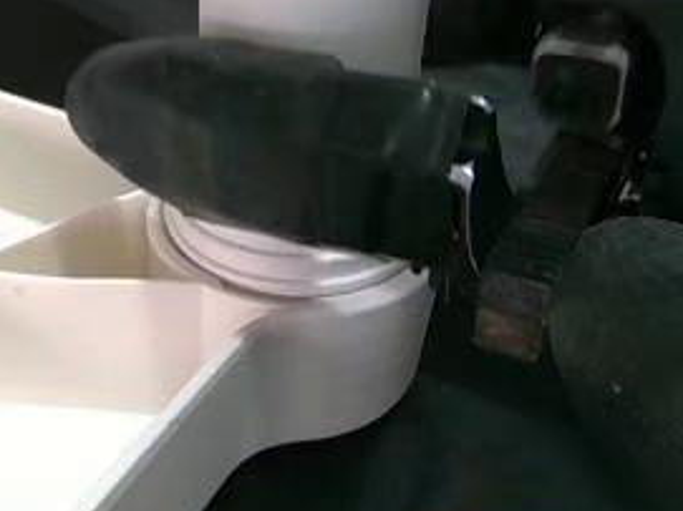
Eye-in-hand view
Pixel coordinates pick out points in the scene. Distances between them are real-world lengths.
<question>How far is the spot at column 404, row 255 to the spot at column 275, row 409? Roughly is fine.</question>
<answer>2 inches.</answer>
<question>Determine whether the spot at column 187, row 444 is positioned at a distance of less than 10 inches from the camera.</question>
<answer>Yep.</answer>
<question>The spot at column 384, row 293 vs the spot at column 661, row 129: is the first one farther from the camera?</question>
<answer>Yep.</answer>
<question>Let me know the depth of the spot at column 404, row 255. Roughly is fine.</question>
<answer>6 inches.</answer>
